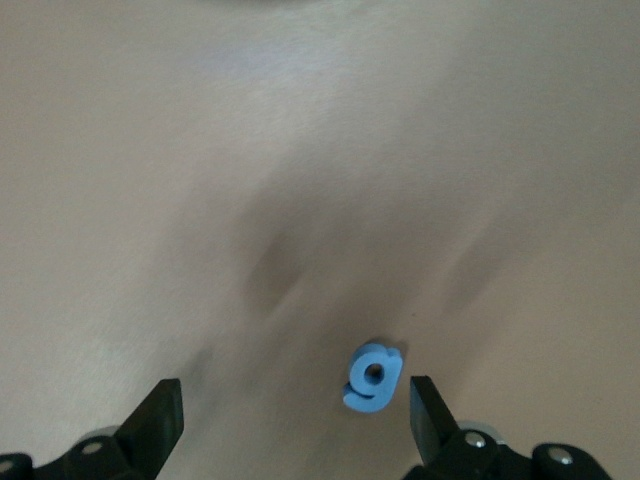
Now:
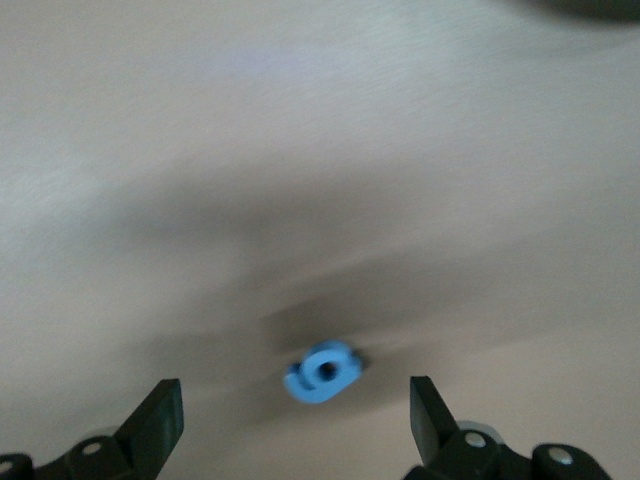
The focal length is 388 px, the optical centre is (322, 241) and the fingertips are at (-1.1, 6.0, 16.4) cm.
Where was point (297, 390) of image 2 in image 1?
[352, 399]
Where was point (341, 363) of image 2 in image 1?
[384, 363]
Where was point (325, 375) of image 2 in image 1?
[373, 378]
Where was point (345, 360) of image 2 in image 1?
[387, 359]
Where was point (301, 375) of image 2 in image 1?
[353, 381]
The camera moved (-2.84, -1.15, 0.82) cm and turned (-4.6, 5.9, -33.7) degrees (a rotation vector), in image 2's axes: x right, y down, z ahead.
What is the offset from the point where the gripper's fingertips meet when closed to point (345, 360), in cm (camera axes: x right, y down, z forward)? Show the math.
In image 1: (387, 359)
Lens distortion: small
With the camera's turn undone = (387, 359) rotated by (4.6, -5.9, 33.7) degrees = (282, 331)
Disparity in x = 282 − 345 = -63 px
Pixels from centre = 282 − 322 = -40 px
Depth = (focal length × move right − pixels from centre × move ahead) / disparity = (388 × (-2.84) − (-40) × 0.82) / (-63) = (-1101.92 − (-32.8)) / (-63) = -1069.12 / (-63) = 17.0 cm
Right of the camera = (x − centre x) × depth / focal length = (345 − 322) × 17.0 / 388 = 1.0 cm
Down from the camera = (y − centre y) × depth / focal length = (360 − 241) × 17.0 / 388 = 5.2 cm
Offset = (right, down, depth) − fingertips = (1.0, 5.2, 17.0) − (-1.1, 6.0, 16.4) = (2.1, -0.8, 0.6) cm
Between the fingers? maybe
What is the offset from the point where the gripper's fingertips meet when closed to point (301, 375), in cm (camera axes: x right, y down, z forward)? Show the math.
In image 1: (353, 381)
Lens distortion: small
With the camera's turn undone = (353, 381) rotated by (4.6, -5.9, 33.7) degrees = (242, 332)
Disparity in x = 242 − 301 = -59 px
Pixels from centre = 242 − 322 = -80 px
Depth = (focal length × move right − pixels from centre × move ahead) / disparity = (388 × (-2.84) − (-80) × 0.82) / (-59) = (-1101.92 − (-65.6)) / (-59) = -1036.32 / (-59) = 17.6 cm
Right of the camera = (x − centre x) × depth / focal length = (301 − 322) × 17.6 / 388 = -1.0 cm
Down from the camera = (y − centre y) × depth / focal length = (375 − 241) × 17.6 / 388 = 6.1 cm
Offset = (right, down, depth) − fingertips = (-1.0, 6.1, 17.6) − (-1.1, 6.0, 16.4) = (0.1, 0.1, 1.2) cm
Between the fingers? maybe
